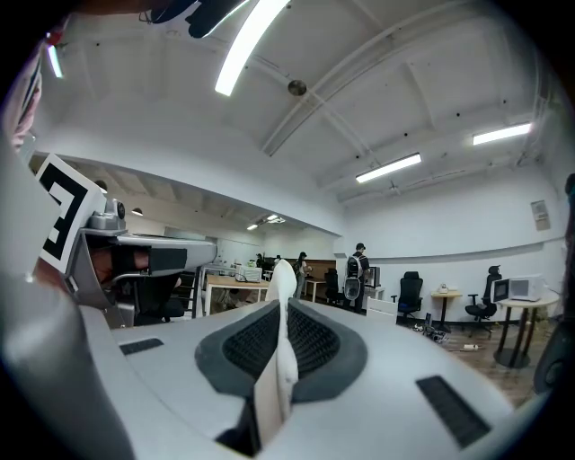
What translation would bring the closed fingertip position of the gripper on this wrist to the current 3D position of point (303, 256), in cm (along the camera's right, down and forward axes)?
(45.5, 67.8, 369.4)

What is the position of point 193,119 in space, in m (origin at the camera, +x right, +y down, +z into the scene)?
(-1.664, -1.988, 1.691)

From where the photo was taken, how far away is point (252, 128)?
205.4cm

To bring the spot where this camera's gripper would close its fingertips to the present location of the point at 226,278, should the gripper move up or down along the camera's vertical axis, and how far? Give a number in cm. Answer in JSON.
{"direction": "down", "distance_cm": 76.8}

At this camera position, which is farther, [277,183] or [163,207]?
[163,207]

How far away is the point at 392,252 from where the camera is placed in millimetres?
2617

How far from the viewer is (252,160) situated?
230.5 cm

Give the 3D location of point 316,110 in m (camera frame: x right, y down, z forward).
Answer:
(0.405, -1.680, 1.485)

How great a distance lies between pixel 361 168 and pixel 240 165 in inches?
95.89

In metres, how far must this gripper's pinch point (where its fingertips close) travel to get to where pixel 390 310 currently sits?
1.56

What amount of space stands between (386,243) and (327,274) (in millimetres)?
1661

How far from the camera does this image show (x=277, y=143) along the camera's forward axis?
7.443 ft

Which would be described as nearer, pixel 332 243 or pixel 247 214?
pixel 332 243

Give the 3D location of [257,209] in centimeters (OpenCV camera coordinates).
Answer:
(-55.8, -39.3, 245.3)

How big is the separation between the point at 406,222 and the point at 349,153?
1.98 metres

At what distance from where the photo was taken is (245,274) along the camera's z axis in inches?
81.91

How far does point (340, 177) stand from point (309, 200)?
89.7cm

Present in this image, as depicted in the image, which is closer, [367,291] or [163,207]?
[367,291]

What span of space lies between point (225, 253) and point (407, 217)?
5787mm

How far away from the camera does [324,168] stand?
283.0 centimetres

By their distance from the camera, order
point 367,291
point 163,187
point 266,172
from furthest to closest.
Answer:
point 163,187 → point 367,291 → point 266,172

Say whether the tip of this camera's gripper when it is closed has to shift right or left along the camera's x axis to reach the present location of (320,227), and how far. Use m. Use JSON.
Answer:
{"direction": "right", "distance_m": 0.770}

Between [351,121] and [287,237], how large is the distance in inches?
182.79

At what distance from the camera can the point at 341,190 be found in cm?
341.4

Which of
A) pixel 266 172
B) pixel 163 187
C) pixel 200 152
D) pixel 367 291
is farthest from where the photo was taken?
pixel 163 187

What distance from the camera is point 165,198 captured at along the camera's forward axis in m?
4.66

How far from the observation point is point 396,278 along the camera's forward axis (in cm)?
246.8
